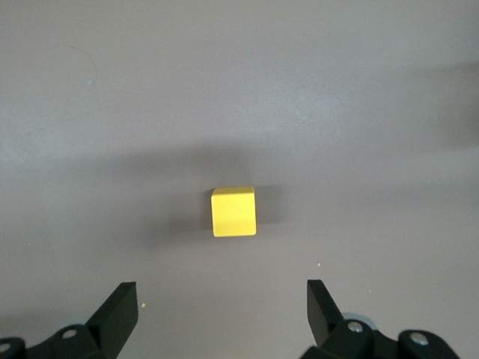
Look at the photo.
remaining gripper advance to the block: 16.7cm
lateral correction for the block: Right: 0.4cm
